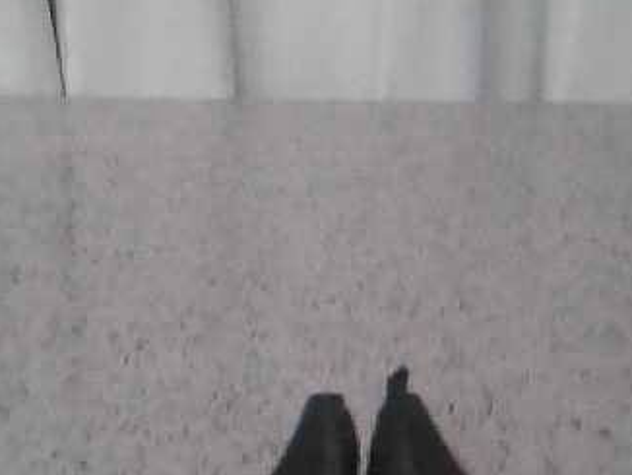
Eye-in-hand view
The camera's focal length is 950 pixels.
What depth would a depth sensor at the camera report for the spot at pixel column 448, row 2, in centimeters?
Approx. 58.1 cm.
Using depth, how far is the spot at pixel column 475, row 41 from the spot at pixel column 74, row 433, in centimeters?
Approx. 39.8 cm.
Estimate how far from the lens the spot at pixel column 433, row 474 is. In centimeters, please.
Approx. 9.2 cm.
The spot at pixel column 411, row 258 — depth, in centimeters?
Approx. 39.5 cm.
